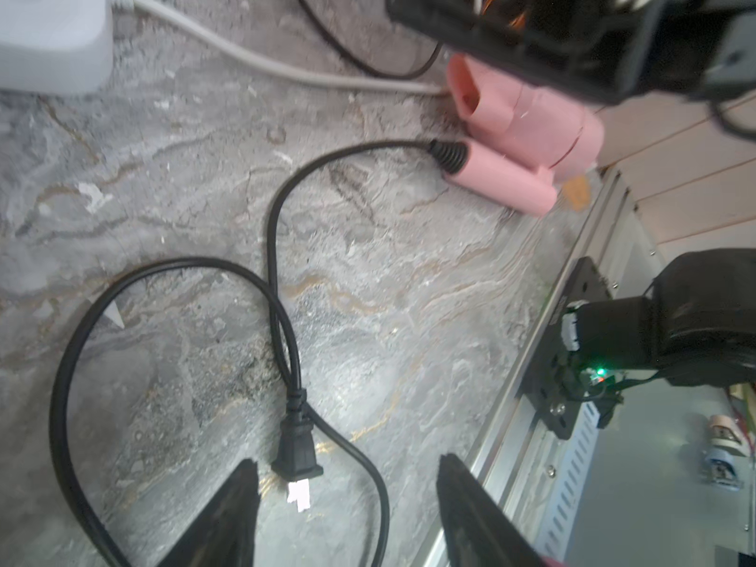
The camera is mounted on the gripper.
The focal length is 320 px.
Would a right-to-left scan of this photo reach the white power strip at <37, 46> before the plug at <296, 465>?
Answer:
no
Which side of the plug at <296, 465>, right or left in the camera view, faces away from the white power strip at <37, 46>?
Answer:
right
